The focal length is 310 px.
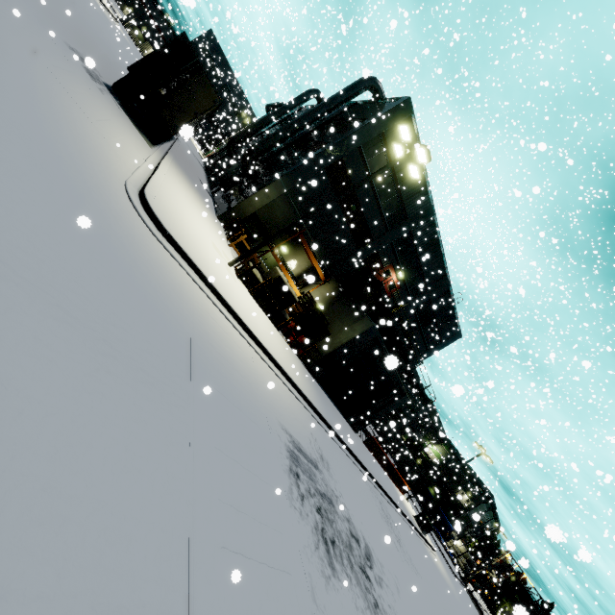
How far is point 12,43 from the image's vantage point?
656cm

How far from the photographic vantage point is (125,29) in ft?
192

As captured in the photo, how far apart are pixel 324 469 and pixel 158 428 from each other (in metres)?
7.85

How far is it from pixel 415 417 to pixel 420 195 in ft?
206

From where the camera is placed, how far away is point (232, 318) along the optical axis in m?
10.0

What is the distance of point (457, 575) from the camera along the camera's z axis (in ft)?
141

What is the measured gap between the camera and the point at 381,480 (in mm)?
21859

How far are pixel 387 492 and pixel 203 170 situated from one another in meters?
34.3

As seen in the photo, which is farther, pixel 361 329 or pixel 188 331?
pixel 361 329

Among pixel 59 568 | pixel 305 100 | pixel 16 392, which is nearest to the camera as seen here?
pixel 59 568

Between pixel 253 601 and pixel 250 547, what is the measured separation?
605 millimetres

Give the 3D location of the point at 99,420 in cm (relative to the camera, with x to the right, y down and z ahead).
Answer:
(-213, 116, 315)

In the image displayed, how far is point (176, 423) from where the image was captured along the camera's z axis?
4297mm

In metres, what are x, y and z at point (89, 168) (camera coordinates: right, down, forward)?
(-4.65, -2.96, 6.56)

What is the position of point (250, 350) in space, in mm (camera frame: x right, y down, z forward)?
(-1891, 1415, 10172)

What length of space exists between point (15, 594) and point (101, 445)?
3.98 ft

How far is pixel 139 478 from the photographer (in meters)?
3.20

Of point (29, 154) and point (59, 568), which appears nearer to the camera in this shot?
point (59, 568)

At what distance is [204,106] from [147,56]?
8.56 feet

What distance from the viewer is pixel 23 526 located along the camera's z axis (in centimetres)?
210

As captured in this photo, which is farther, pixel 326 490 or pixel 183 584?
pixel 326 490

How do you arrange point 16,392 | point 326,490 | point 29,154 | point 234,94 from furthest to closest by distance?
point 234,94, point 326,490, point 29,154, point 16,392

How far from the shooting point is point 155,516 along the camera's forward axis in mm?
3105
